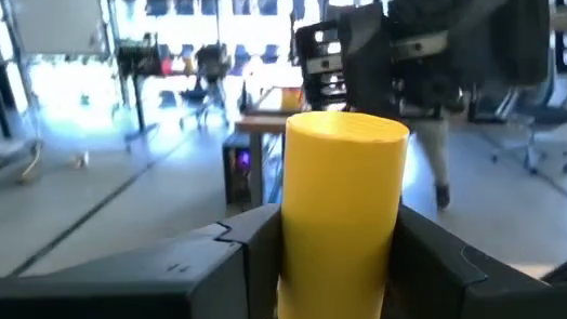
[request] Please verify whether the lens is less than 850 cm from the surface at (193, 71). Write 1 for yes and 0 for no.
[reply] 1
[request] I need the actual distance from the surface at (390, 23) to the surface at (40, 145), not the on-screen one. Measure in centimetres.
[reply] My estimate is 453.2 cm.
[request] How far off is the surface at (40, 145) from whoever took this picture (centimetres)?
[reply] Around 385.8 cm.
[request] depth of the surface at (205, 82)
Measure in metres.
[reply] I'd say 4.504 m.
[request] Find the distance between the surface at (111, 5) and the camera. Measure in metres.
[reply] Its depth is about 4.166 m.
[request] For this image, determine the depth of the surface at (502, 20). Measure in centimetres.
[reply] Around 17.0 cm.
